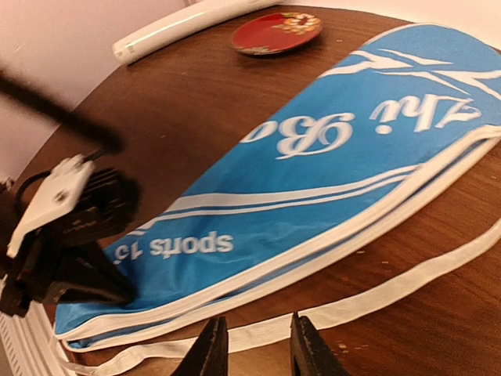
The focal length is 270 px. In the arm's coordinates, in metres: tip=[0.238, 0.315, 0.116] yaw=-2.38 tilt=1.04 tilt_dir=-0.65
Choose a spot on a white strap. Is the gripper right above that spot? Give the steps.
White strap: at (267, 332)
Spot straight below the gripper: (297, 336)
Offset right in the picture ~ -0.023 m
Offset up in the picture ~ 0.004 m
Picture right, in the arm's axes = (cos(yaw), sin(yaw)) = (cos(-2.38), sin(-2.38)) = (-0.724, -0.690)
Picture up, in the arm's axes = (-sin(yaw), cos(yaw)) = (0.690, -0.724)
Move = offset right * picture right + offset up * picture up = -0.023 * (-0.724, -0.690) + 0.004 * (0.690, -0.724) = (0.019, 0.013) m
Target = tip + move = (0.238, 0.315) + (0.019, 0.013) = (0.257, 0.328) m
Length of the move = sqrt(0.019**2 + 0.013**2) = 0.023 m
Lined up (within 0.02 m)? 0.023 >= 0.02, so no
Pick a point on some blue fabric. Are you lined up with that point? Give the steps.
Blue fabric: at (311, 152)
Spot straight below the gripper: (297, 336)
Offset right in the picture ~ 0.030 m
Offset up in the picture ~ 0.143 m
Picture right, in the arm's axes = (cos(yaw), sin(yaw)) = (cos(-2.38), sin(-2.38)) = (-0.724, -0.690)
Picture up, in the arm's axes = (-sin(yaw), cos(yaw)) = (0.690, -0.724)
Move = offset right * picture right + offset up * picture up = 0.030 * (-0.724, -0.690) + 0.143 * (0.690, -0.724) = (0.077, -0.124) m
Target = tip + move = (0.238, 0.315) + (0.077, -0.124) = (0.315, 0.191) m
Length of the move = sqrt(0.077**2 + (-0.124)**2) = 0.146 m
Lined up (within 0.02 m)? 0.146 >= 0.02, so no
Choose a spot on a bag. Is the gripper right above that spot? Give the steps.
Bag: at (395, 121)
Spot straight below the gripper: (297, 336)
Offset right in the picture ~ 0.116 m
Offset up in the picture ~ 0.166 m
Picture right, in the arm's axes = (cos(yaw), sin(yaw)) = (cos(-2.38), sin(-2.38)) = (-0.724, -0.690)
Picture up, in the arm's axes = (-sin(yaw), cos(yaw)) = (0.690, -0.724)
Move = offset right * picture right + offset up * picture up = 0.116 * (-0.724, -0.690) + 0.166 * (0.690, -0.724) = (0.031, -0.200) m
Target = tip + move = (0.238, 0.315) + (0.031, -0.200) = (0.269, 0.115) m
Length of the move = sqrt(0.031**2 + (-0.200)**2) = 0.202 m
Lined up (within 0.02 m)? 0.202 >= 0.02, so no
